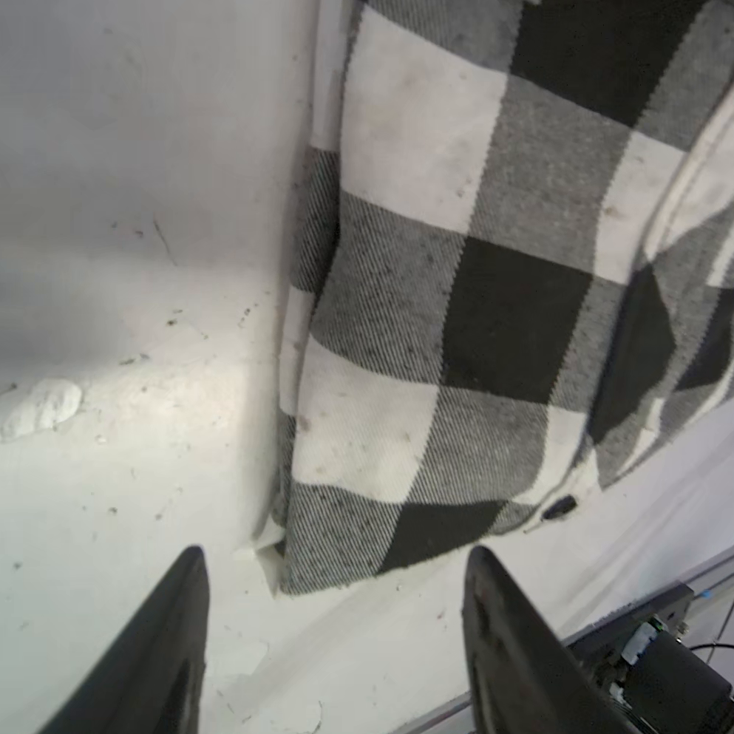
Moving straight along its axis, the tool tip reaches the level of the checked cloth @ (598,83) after 7 cm.
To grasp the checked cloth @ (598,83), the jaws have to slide right.
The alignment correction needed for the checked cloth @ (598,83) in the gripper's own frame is 6 cm right and 8 cm up.
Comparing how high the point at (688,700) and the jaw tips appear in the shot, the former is lower.
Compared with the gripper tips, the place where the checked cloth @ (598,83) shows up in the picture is higher.
